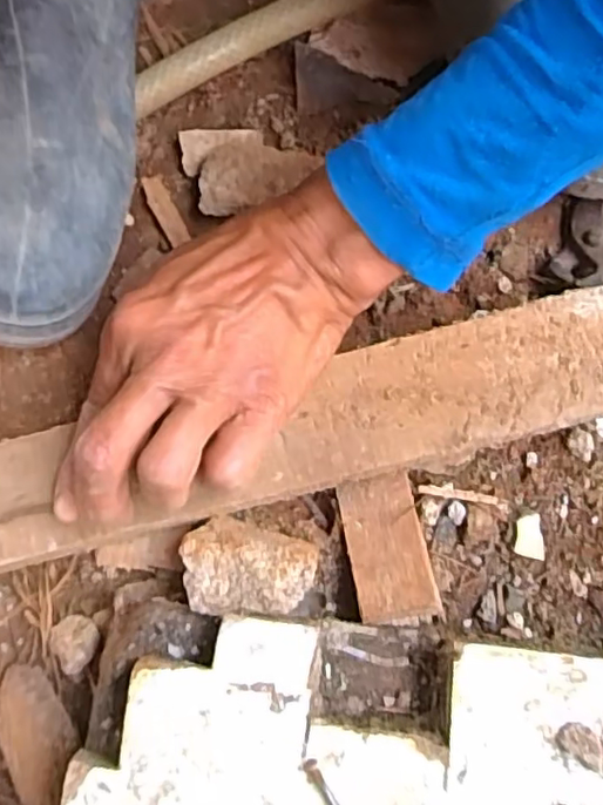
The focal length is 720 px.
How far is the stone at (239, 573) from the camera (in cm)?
32.3
